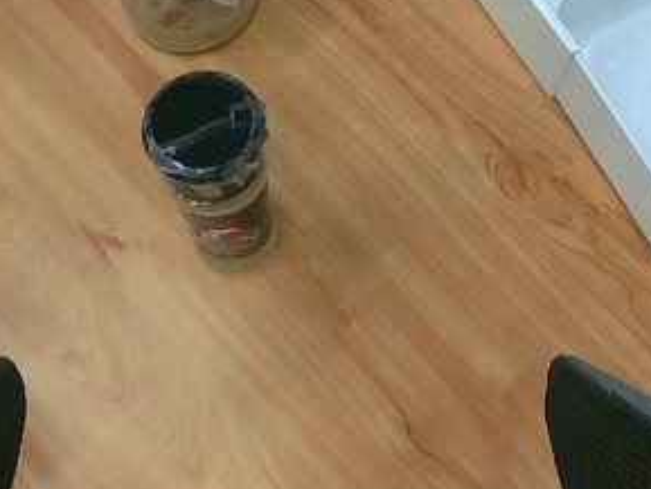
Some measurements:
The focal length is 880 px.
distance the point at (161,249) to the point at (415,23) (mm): 160
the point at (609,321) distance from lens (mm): 372
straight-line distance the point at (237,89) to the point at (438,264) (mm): 134
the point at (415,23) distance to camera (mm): 417
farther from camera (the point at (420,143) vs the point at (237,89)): point at (420,143)
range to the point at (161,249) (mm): 385
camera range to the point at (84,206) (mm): 391
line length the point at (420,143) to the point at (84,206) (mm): 154
